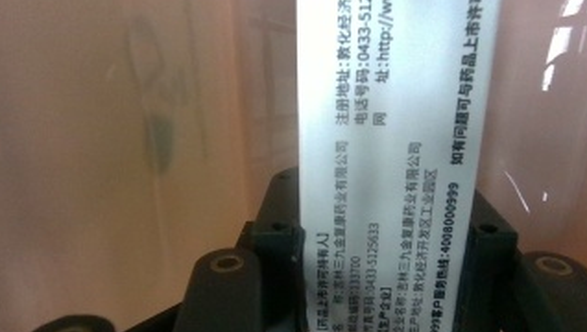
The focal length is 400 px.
Of point (525,21) and the white printed box seen at (388,183), the one in front from the camera's view is the white printed box seen at (388,183).
Point (567,165) is at a depth of 15.3cm.
Judging by eye, point (425,87) is 6.3cm from the camera.
Of point (200,286) and point (558,166), the one farther from the camera is point (558,166).
Along the camera's viewing axis, point (366,325) is 7.9cm out.
Point (563,13) sits 13.5cm from the camera.
